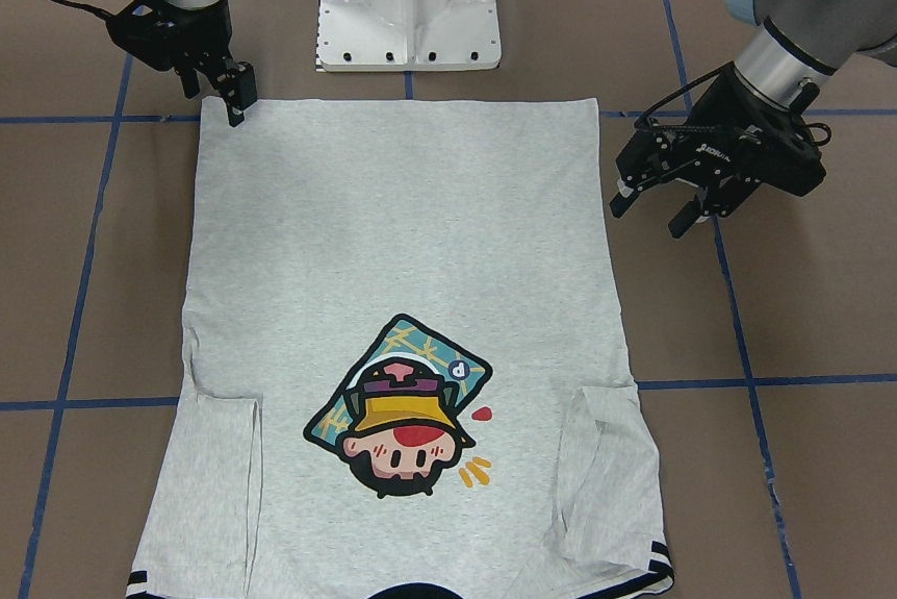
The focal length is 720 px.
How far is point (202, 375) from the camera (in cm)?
82.7
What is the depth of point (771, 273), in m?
0.923
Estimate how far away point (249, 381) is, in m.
0.830
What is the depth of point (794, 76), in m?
0.597
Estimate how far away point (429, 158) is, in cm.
96.9
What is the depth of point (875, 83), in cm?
106.7
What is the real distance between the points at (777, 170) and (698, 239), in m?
0.349
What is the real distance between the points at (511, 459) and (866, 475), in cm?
40.4
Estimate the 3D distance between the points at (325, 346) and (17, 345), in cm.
35.9
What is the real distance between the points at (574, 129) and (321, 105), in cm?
35.5
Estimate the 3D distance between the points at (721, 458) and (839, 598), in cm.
17.9
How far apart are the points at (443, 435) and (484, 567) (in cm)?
14.6
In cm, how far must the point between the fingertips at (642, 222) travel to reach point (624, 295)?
16.5
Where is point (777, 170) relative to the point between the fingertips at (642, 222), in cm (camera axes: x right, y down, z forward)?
7.0, -2.6, -16.3
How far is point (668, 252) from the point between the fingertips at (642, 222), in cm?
19.0
